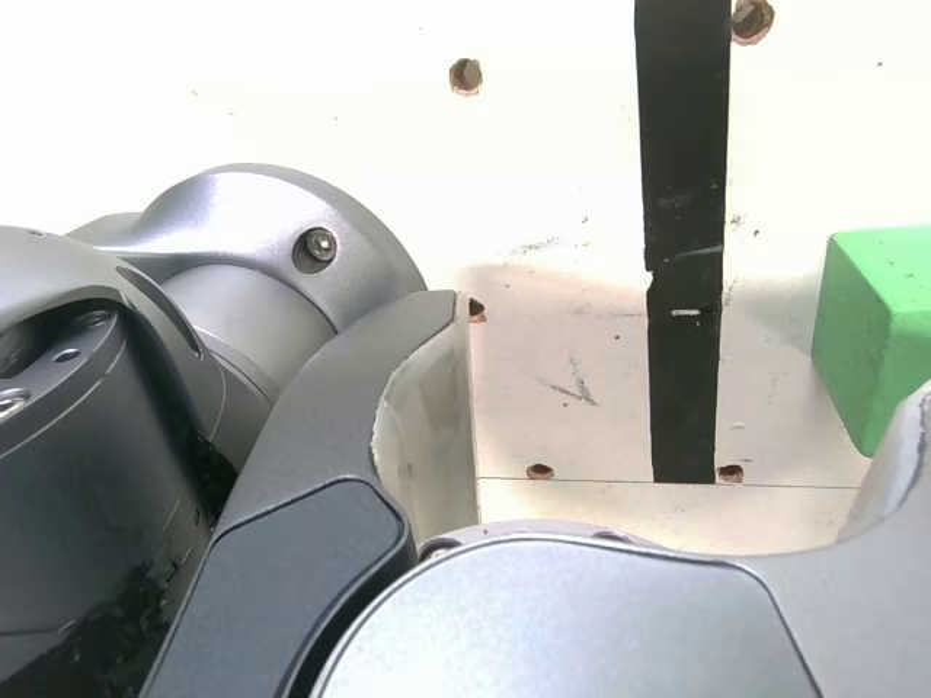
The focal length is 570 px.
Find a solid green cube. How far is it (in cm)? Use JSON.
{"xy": [870, 349], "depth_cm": 12.2}
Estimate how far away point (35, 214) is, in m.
0.194
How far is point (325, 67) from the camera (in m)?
0.147
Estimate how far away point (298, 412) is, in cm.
8.8
